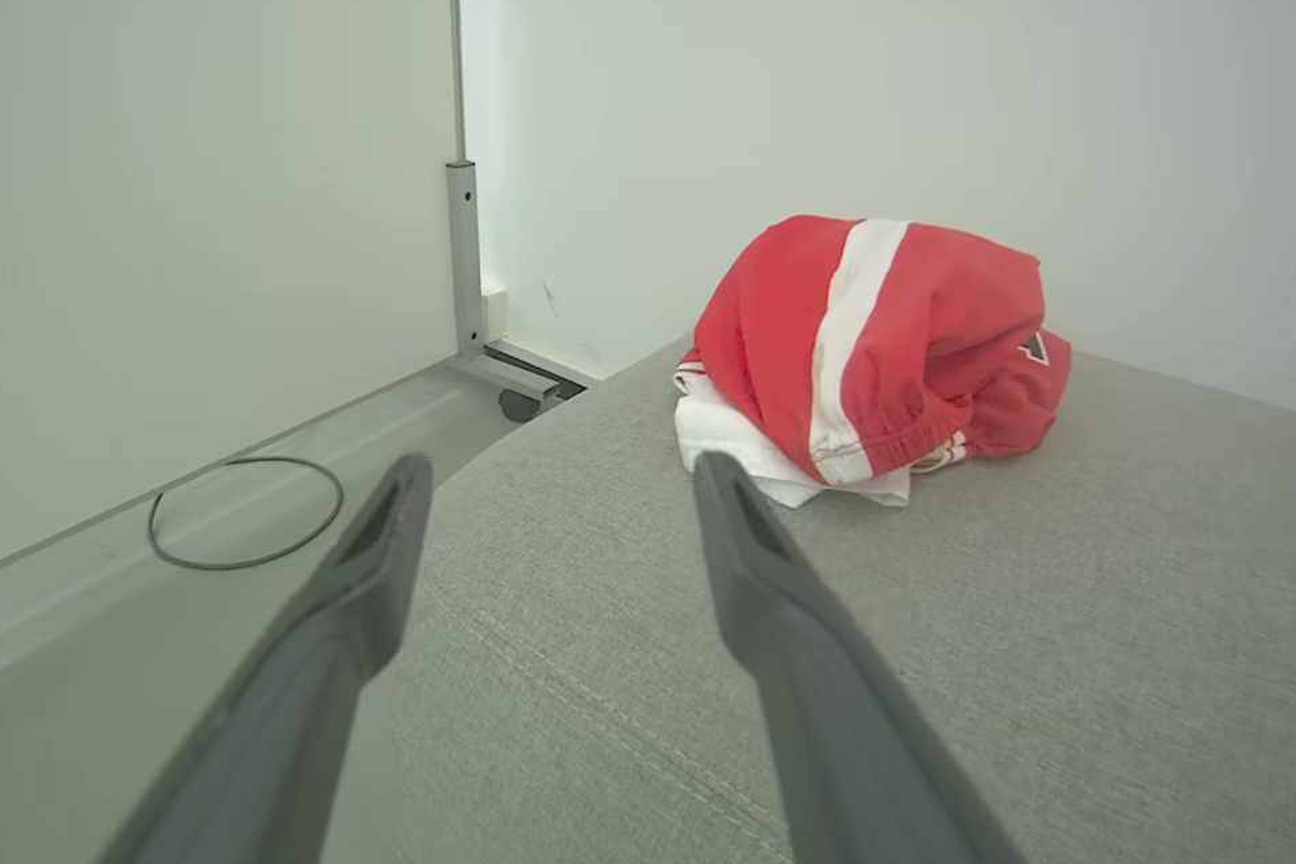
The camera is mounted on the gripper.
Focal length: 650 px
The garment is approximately 20.6 centimetres in width.
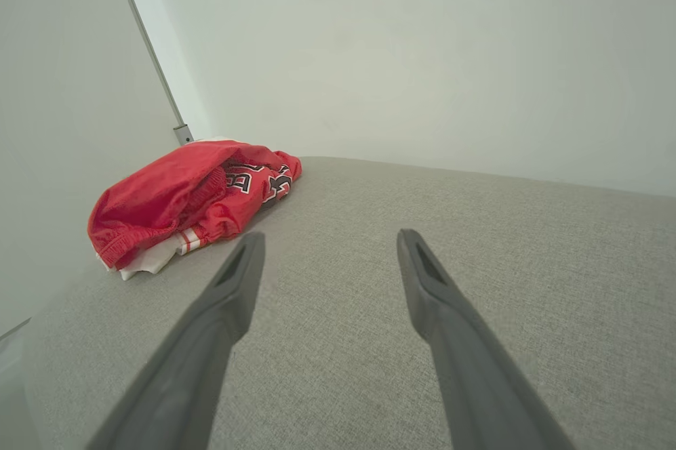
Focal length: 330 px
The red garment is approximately 11.2 centimetres in width.
